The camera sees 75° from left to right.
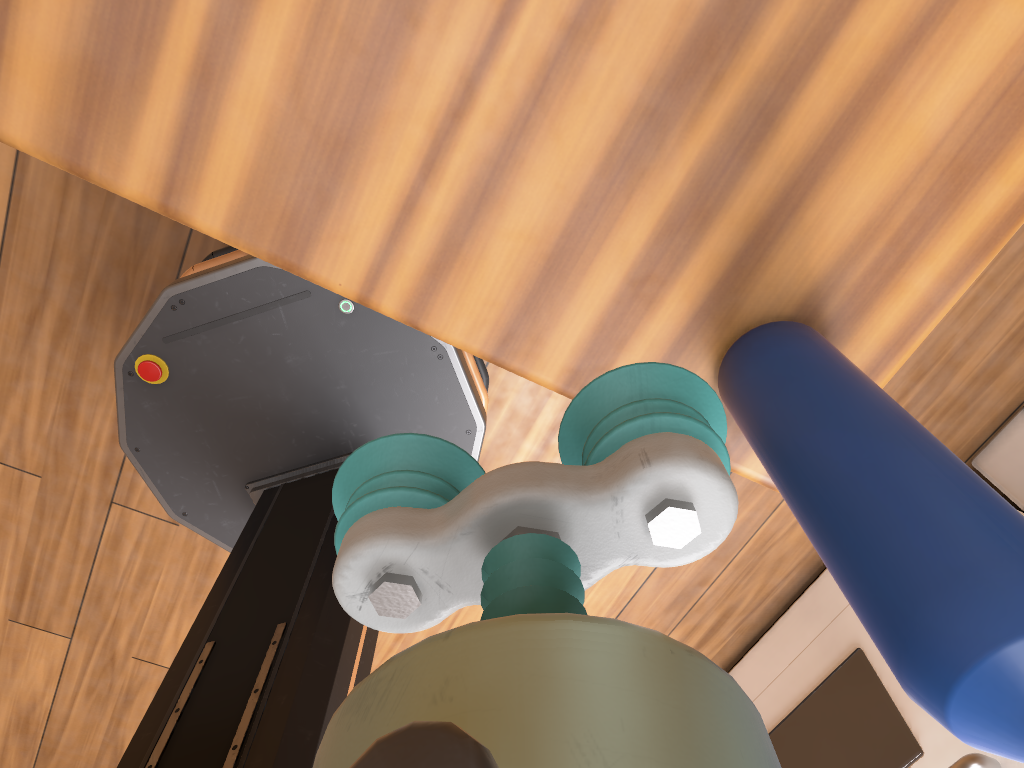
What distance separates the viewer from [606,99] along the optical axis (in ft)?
1.147

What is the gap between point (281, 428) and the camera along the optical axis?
101.0 centimetres

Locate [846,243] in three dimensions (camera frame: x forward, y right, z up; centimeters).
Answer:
(38.7, 19.6, 8.2)

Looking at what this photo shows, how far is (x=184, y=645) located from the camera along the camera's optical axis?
0.767 meters

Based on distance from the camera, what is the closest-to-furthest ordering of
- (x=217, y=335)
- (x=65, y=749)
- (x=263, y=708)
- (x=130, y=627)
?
(x=263, y=708), (x=217, y=335), (x=130, y=627), (x=65, y=749)

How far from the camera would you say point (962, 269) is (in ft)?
1.297

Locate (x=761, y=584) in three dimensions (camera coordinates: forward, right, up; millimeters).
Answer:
(1512, 570, -458)

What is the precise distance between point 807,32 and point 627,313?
0.171 m

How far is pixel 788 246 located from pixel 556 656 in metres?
0.378

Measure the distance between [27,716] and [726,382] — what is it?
2040 mm

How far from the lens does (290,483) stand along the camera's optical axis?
102.8 cm

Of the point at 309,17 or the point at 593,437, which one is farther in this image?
the point at 309,17

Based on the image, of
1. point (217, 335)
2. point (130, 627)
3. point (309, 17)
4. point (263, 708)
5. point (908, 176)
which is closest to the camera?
point (309, 17)

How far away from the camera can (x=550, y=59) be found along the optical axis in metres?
0.341

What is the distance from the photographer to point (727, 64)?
343 millimetres

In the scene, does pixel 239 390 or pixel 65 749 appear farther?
pixel 65 749

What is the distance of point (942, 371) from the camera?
1270 mm

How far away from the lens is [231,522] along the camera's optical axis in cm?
108.9

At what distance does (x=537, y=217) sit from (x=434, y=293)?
7.6 centimetres

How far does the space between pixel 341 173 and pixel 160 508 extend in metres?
1.265

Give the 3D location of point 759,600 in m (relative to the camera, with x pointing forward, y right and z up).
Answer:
(1.534, 0.573, -0.502)

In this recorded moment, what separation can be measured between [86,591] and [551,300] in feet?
5.095

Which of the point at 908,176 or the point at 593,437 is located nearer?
the point at 593,437
